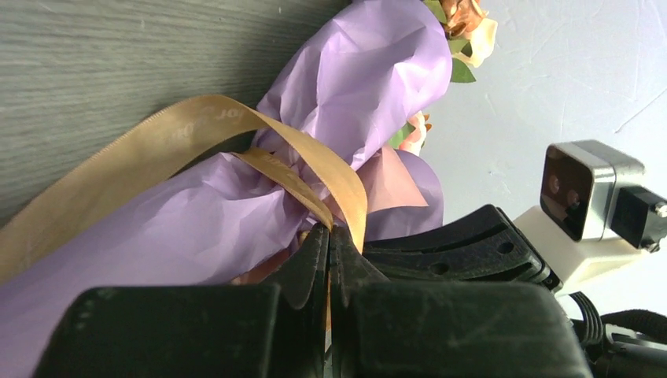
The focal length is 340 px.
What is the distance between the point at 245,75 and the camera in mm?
205

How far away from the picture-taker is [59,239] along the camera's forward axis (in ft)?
0.389

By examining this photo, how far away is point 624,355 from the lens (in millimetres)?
168

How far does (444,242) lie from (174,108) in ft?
0.495

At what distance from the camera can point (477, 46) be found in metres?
0.327

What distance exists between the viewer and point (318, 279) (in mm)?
86

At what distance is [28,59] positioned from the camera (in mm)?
109

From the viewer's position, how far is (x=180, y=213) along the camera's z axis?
0.133 m

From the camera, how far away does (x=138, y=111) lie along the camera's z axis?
14.4cm

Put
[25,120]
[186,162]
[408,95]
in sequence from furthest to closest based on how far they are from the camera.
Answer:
[408,95], [186,162], [25,120]

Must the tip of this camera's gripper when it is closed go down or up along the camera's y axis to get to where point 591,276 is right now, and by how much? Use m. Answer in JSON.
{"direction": "down", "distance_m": 0.022}

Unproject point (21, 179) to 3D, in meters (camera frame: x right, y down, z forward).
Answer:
(-0.101, -0.003, 0.109)

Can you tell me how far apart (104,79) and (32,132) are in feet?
0.108

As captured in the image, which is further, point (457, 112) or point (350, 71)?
point (457, 112)

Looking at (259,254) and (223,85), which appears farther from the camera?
(223,85)

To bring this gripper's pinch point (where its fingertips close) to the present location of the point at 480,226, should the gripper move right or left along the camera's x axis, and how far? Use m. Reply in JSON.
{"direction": "right", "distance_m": 0.083}

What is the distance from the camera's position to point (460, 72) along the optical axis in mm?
348

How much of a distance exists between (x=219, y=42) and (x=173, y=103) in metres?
0.048

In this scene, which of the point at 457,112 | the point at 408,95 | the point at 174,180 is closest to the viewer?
the point at 174,180

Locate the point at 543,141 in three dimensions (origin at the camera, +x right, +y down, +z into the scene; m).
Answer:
(0.346, -0.079, 0.555)

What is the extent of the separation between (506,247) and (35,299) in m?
0.190

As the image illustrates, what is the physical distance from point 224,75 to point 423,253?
0.147m

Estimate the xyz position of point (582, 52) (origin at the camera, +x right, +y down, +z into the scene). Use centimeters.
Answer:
(36.9, -20.3, 49.8)

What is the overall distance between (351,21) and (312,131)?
0.076 m

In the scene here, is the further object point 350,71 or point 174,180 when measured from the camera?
point 350,71

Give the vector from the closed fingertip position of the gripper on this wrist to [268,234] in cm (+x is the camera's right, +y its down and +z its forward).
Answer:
(-2.5, 0.1, 0.1)

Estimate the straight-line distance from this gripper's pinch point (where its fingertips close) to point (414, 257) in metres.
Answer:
0.057
